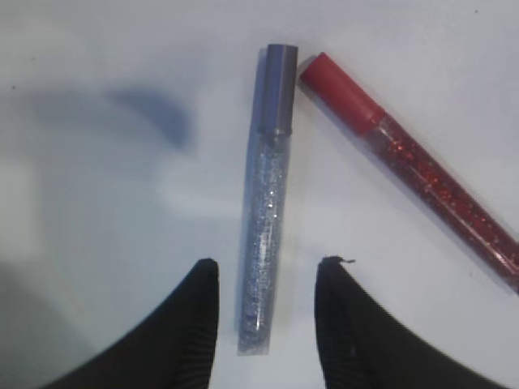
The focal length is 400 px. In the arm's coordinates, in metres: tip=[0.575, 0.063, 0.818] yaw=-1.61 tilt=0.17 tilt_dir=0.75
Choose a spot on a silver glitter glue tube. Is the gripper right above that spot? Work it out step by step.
Silver glitter glue tube: at (267, 203)
Spot straight below the gripper: (279, 231)
Offset right in the picture ≈ -0.005 m
Offset up in the picture ≈ 0.012 m
Picture right, in the arm's axes = (cos(yaw), sin(yaw)) = (cos(-1.61), sin(-1.61)) = (-0.039, -0.999)
Picture up, in the arm's axes = (-sin(yaw), cos(yaw)) = (0.999, -0.039)
Move = offset right · picture right + offset up · picture up = -0.005 · (-0.039, -0.999) + 0.012 · (0.999, -0.039) = (0.012, 0.005) m
Target = tip + move = (0.575, 0.063) + (0.012, 0.005) = (0.587, 0.068) m
Distance to move = √(0.012² + 0.005²) = 0.013 m
Lined up (within 0.02 m)? 0.013 < 0.02, so yes
